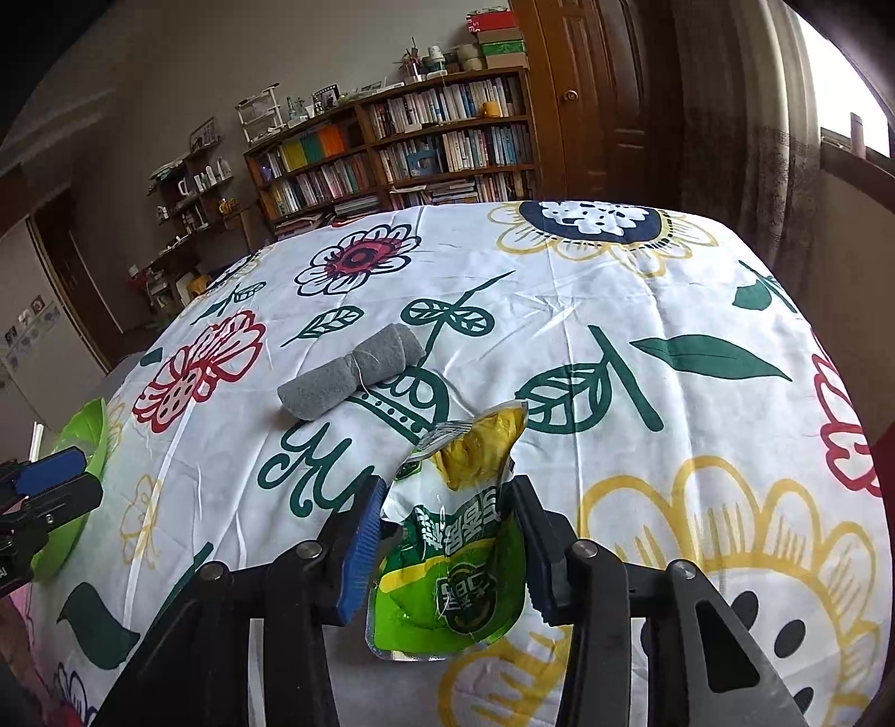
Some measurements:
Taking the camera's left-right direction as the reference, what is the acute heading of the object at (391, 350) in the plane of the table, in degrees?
about 27°

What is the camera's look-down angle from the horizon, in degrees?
about 42°

